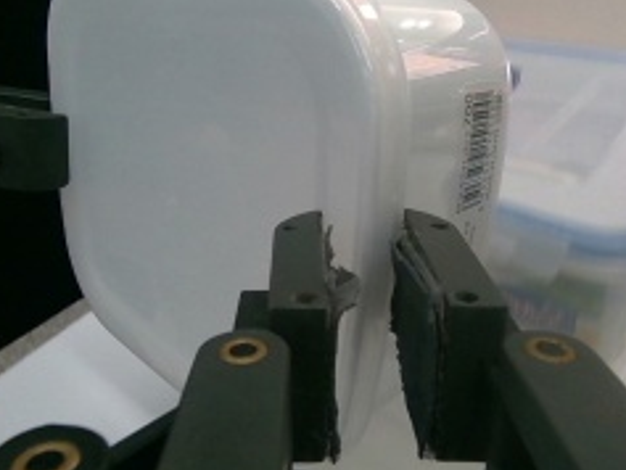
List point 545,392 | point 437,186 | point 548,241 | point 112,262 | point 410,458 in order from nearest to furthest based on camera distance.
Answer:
point 545,392 < point 437,186 < point 548,241 < point 112,262 < point 410,458

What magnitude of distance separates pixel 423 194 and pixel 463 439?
5.6 cm

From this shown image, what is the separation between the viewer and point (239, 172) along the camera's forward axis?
0.461ft

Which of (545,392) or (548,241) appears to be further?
(548,241)

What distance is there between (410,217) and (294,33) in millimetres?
40

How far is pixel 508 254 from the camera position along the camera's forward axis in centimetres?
16.6

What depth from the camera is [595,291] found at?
0.166m

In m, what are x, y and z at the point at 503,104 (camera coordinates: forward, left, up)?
(0.137, -0.045, 0.031)

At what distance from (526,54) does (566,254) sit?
129 millimetres

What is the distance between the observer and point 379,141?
0.096 m

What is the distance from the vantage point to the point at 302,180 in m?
0.120

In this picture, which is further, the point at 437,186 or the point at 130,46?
the point at 130,46

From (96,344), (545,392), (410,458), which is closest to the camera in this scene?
(545,392)

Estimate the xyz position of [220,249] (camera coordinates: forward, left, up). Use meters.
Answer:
(0.158, 0.025, -0.004)

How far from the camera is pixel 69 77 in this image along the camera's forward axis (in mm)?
177

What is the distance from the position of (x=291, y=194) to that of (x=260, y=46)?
0.031 m

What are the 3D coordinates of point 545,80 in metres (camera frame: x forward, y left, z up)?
(0.226, -0.092, 0.061)

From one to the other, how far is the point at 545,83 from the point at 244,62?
148 mm

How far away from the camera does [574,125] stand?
19.7 centimetres

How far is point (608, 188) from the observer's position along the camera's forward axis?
16.8 centimetres

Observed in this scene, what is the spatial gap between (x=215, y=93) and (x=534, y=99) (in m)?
0.135

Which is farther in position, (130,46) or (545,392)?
(130,46)

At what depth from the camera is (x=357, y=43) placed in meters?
0.095
